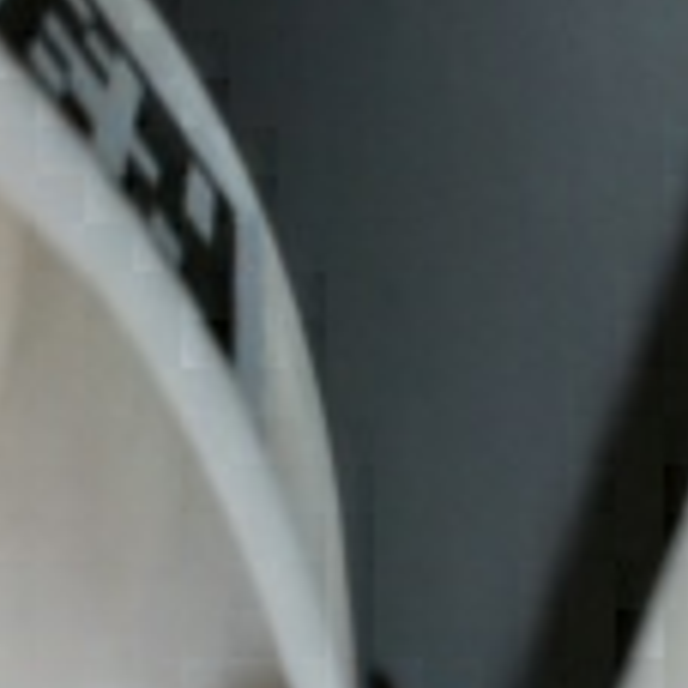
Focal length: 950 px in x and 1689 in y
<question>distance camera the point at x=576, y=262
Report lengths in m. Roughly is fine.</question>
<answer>0.17</answer>
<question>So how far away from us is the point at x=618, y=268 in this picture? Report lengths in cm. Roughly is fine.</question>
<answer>17</answer>
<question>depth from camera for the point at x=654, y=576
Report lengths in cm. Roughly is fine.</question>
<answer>19</answer>
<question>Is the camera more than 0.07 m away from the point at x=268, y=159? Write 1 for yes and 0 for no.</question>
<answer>1</answer>
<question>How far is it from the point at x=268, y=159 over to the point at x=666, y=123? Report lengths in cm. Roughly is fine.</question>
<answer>7</answer>
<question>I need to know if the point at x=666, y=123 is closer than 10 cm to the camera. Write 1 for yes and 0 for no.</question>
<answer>0</answer>
